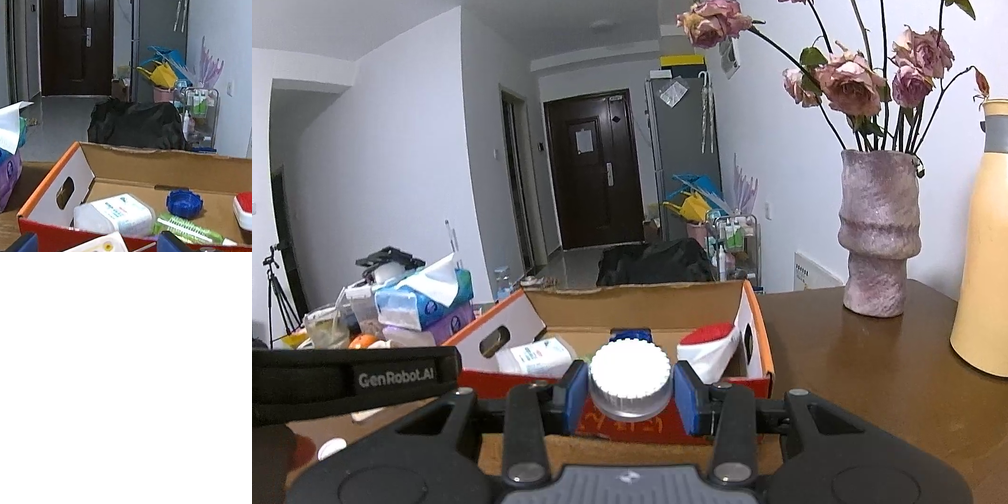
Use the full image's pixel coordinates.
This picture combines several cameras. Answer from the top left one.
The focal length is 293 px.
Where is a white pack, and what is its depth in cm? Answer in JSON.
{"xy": [114, 218], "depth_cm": 32.8}
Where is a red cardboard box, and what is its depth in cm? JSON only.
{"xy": [139, 245], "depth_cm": 25.9}
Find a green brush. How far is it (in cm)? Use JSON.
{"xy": [188, 229], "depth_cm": 32.8}
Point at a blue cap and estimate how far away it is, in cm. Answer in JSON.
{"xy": [184, 202], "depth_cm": 40.4}
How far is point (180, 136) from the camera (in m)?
1.460
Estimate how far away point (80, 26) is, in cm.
420.4
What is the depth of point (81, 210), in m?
0.349
